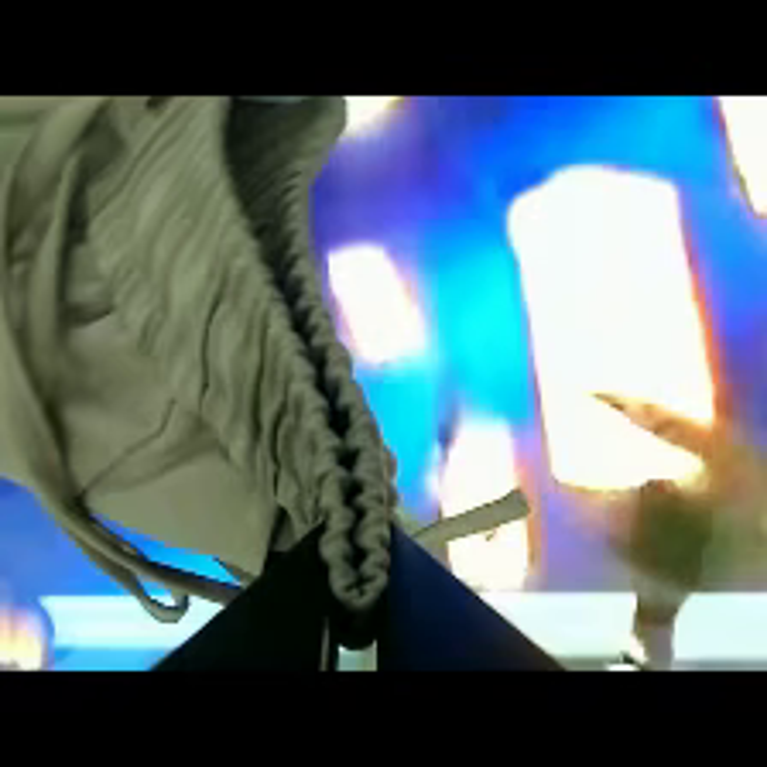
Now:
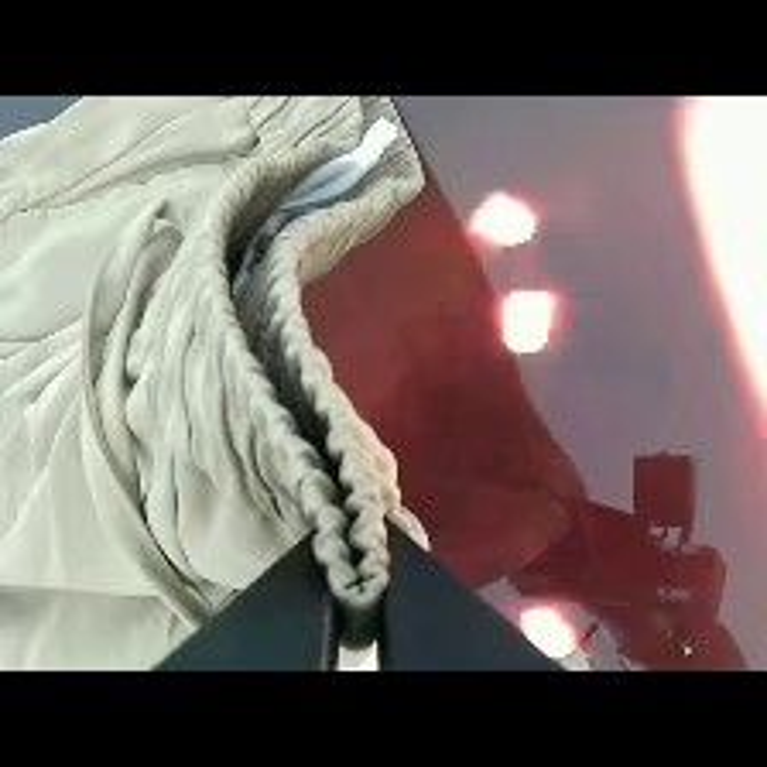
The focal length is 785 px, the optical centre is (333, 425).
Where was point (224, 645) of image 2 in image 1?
on the gripper
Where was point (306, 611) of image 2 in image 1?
on the gripper
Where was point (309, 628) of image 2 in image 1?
on the gripper
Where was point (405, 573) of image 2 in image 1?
on the gripper
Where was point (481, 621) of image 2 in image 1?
on the gripper
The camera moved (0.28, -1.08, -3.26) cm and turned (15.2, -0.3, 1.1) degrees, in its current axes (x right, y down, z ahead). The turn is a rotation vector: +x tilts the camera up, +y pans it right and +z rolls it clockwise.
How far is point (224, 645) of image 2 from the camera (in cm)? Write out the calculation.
In image 1: it moves with the camera, so can't triangulate
Estimated depth ≈ 10.8 cm
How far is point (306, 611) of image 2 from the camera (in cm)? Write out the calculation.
In image 1: it moves with the camera, so can't triangulate
Estimated depth ≈ 12.0 cm
